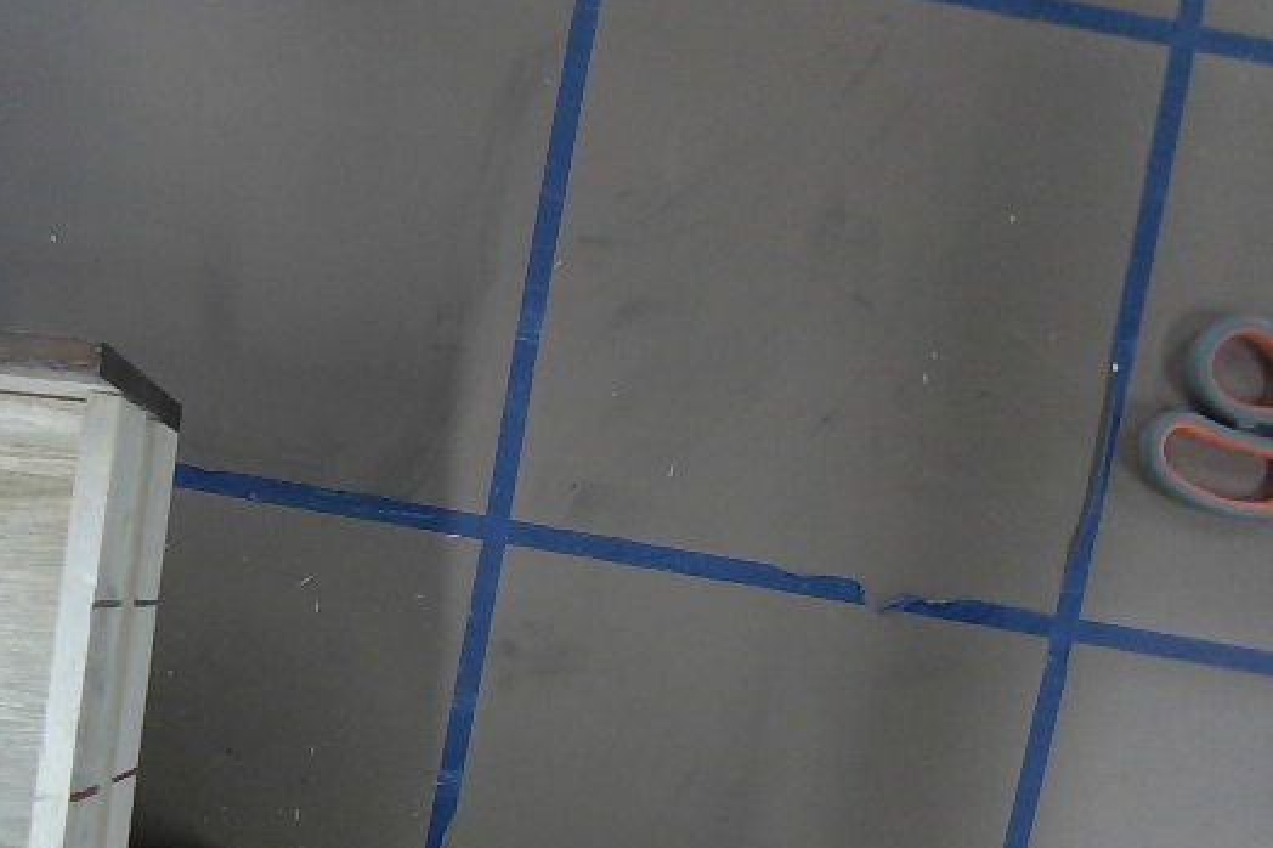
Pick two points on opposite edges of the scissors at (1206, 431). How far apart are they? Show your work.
Real size ≈ 7.0 cm
Opposite edges: (1206, 331), (1206, 509)
Size in the image = 509 - 331 = 178 px
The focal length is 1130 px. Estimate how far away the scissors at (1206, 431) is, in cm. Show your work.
Distance from the camera = focal length · real size / size in the image = 1130 · 7.0 / 178 = 44.4 cm
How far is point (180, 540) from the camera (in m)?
0.459
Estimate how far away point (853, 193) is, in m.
0.448
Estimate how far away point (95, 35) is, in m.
0.439
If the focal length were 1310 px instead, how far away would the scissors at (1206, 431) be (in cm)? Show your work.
Distance from the camera = focal length · real size / size in the image = 1310 · 7.0 / 178 = 51.5 cm
